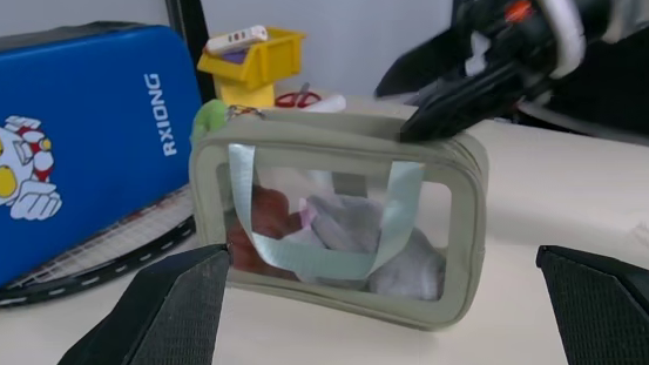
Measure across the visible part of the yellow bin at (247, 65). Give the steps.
True size ≈ 18.4 cm
Edge pixels: (199, 60), (299, 71)
Apparent size = √((299 - 199)² + (71 - 60)²) = 101 px
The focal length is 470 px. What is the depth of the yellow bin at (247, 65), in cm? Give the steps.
Depth = focal length · true size / apparent size = 470 · 18.4 / 101 = 85.6 cm
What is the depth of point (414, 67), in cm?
34.9
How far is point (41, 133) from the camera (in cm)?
41.5
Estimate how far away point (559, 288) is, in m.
0.092
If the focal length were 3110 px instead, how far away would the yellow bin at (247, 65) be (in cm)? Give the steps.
Depth = focal length · true size / apparent size = 3110 · 18.4 / 101 = 566.6 cm
